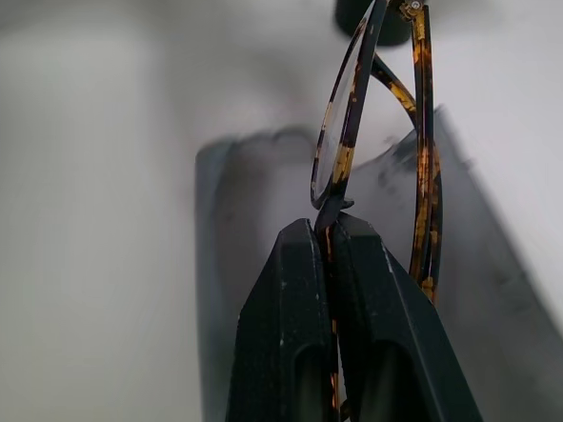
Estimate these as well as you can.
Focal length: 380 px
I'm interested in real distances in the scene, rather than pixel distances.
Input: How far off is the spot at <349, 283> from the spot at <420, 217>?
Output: Looks like 3.9 cm.
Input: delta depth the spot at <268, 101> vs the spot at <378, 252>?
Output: My estimate is 14.0 cm.
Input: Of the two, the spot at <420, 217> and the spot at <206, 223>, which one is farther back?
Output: the spot at <206, 223>
